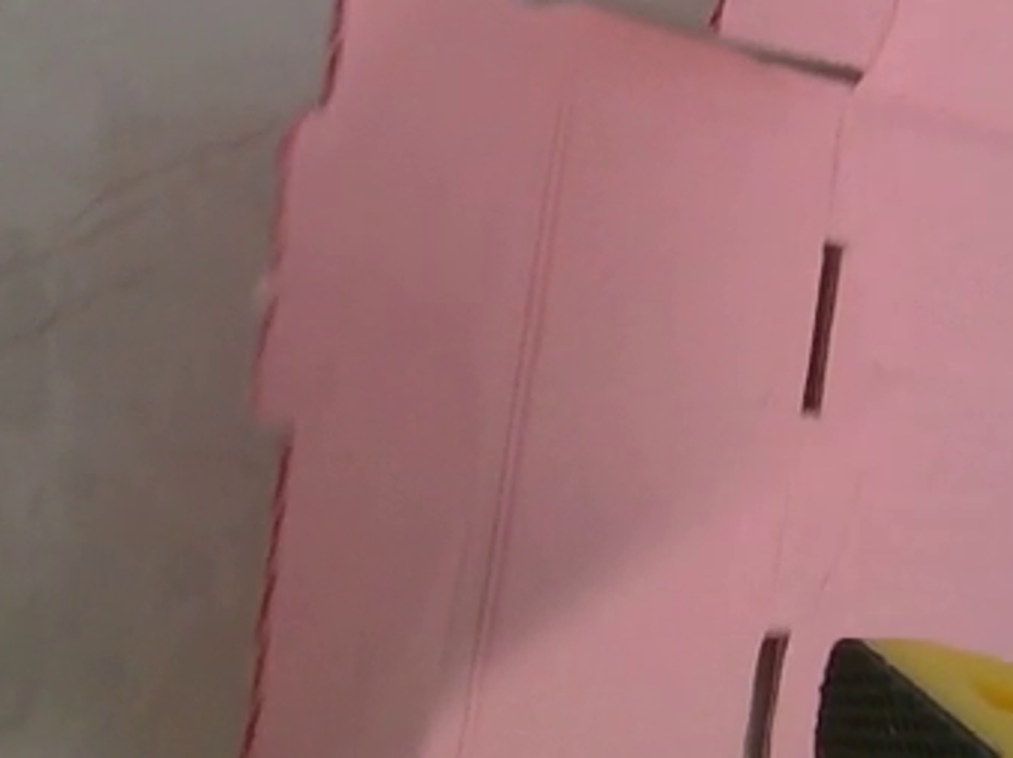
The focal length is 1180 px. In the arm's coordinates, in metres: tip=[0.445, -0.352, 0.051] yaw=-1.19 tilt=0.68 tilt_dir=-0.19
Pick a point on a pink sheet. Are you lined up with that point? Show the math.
Pink sheet: pixel (561, 486)
Spot straight below the gripper: (280, 644)
Offset right in the picture ~ 0.031 m
Offset up in the picture ~ 0.013 m
Picture right, in the arm's axes = (cos(yaw), sin(yaw)) = (cos(-1.19), sin(-1.19)) = (0.372, -0.928)
Picture up, in the arm's axes = (-sin(yaw), cos(yaw)) = (0.928, 0.372)
Move = offset right * picture right + offset up * picture up = 0.031 * (0.372, -0.928) + 0.013 * (0.928, 0.372) = (0.024, -0.024) m
New position = tip + move = (0.445, -0.352) + (0.024, -0.024) = (0.469, -0.376) m
Distance to move = sqrt(0.024**2 + (-0.024)**2) = 0.034 m
Lined up (within 0.02 m)? 0.034 >= 0.02, so no
